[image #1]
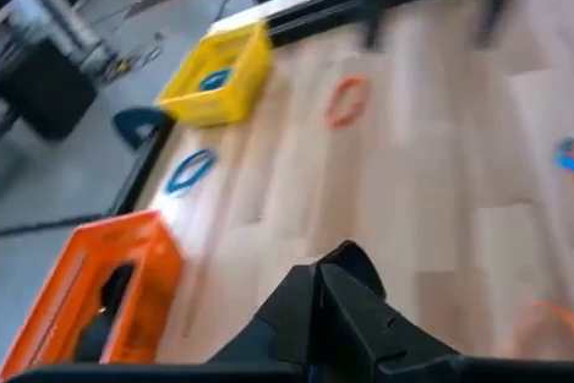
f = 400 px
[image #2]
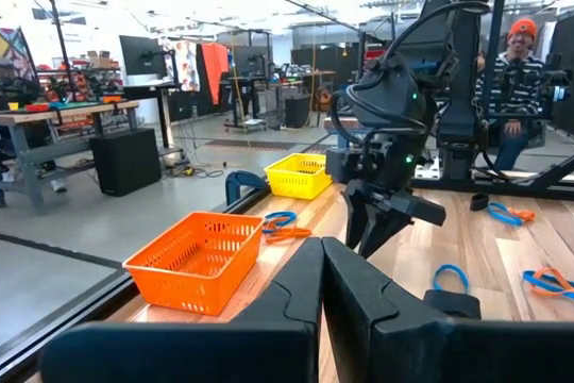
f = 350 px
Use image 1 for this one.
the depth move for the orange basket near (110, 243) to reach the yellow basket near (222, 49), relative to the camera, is farther
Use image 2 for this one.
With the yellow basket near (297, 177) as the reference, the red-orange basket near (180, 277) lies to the left in the picture.
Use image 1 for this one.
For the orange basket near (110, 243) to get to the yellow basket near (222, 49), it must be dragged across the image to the right.
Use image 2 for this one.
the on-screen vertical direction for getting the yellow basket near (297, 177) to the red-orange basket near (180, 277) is down
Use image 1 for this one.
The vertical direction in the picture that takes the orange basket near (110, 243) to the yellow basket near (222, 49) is up.
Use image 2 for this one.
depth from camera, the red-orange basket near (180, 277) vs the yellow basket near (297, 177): closer
